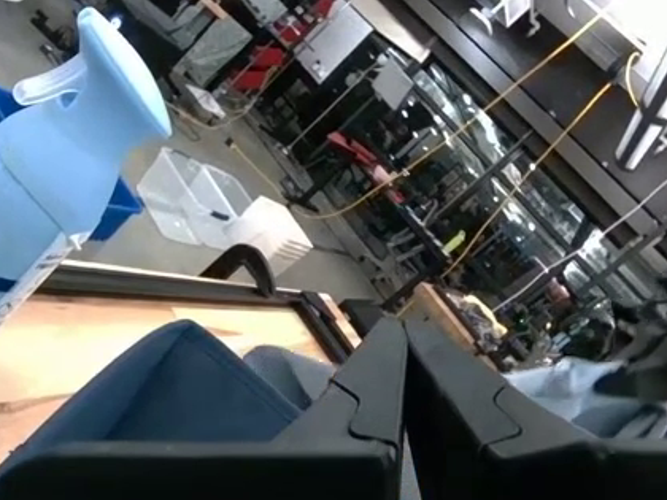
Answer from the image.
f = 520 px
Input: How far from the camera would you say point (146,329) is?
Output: approx. 53.5 centimeters
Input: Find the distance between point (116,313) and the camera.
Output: approx. 51.6 centimeters
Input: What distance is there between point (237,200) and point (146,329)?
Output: approx. 320.0 centimeters
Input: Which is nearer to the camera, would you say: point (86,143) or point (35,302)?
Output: point (86,143)
